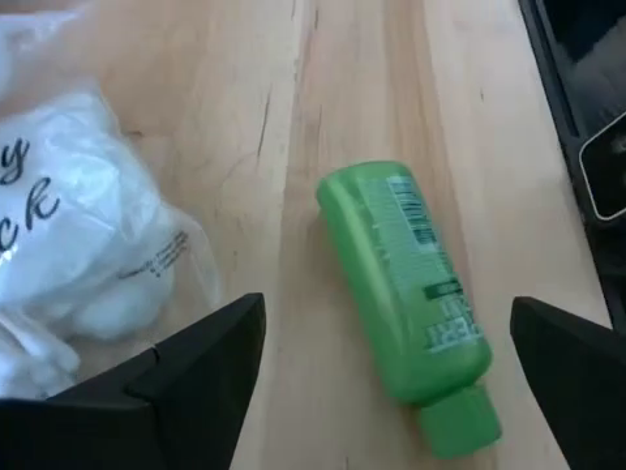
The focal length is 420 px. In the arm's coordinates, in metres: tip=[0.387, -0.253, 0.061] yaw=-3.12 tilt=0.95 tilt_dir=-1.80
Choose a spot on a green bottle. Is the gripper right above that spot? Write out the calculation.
Green bottle: pixel (410, 299)
Where the gripper would land: (343, 355)
Error right in the picture ≈ 0.013 m
Error up in the picture ≈ 0.011 m
Picture right, in the arm's axes = (cos(yaw), sin(yaw)) = (cos(-3.12), sin(-3.12)) = (-1.000, -0.022)
Picture up, in the arm's axes = (-sin(yaw), cos(yaw)) = (0.022, -1.000)
Move = error right · picture right + error up · picture up = 0.013 · (-1.000, -0.022) + 0.011 · (0.022, -1.000) = (-0.013, -0.011) m
Target = tip + move = (0.387, -0.253) + (-0.013, -0.011) = (0.374, -0.264) m
Length of the move = √((-0.013)² + (-0.011)²) = 0.017 m
Lined up (within 0.02 m)? 0.017 < 0.02, so yes
